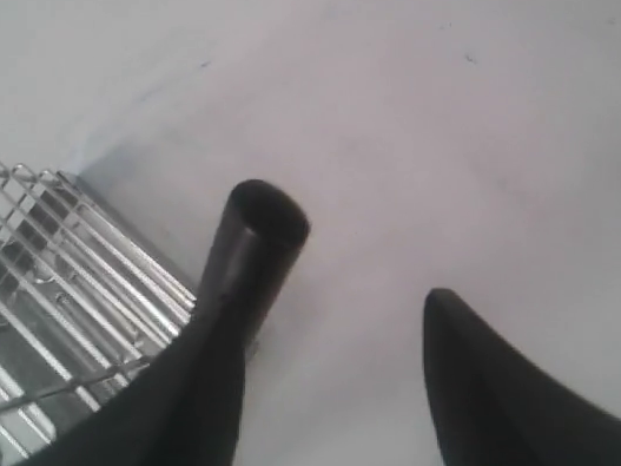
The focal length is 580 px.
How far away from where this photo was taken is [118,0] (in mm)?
366

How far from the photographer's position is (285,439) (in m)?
0.292

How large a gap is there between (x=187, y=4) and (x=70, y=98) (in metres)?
0.095

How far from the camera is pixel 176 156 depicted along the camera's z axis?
1.100 ft

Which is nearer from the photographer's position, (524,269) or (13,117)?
(524,269)

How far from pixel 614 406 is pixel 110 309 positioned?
254 mm

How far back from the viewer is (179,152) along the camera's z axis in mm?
335

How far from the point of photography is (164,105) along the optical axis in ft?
1.127

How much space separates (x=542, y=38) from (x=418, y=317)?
0.496 feet

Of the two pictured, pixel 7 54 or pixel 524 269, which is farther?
pixel 7 54

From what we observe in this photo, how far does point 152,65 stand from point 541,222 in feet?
0.784

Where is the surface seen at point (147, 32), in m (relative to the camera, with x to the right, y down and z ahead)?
(-0.100, -0.124, 0.355)

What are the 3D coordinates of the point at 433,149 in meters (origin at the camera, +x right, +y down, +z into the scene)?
(0.062, -0.042, 0.292)

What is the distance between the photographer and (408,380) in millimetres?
279

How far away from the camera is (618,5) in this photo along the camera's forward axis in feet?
0.906

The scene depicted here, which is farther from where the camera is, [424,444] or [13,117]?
[13,117]

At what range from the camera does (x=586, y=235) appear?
26.5 cm

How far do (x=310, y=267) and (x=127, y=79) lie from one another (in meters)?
0.166

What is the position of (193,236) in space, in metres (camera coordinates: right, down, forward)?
(-0.065, 0.002, 0.324)

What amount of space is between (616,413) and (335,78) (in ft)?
0.682

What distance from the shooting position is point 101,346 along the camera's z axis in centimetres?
32.3
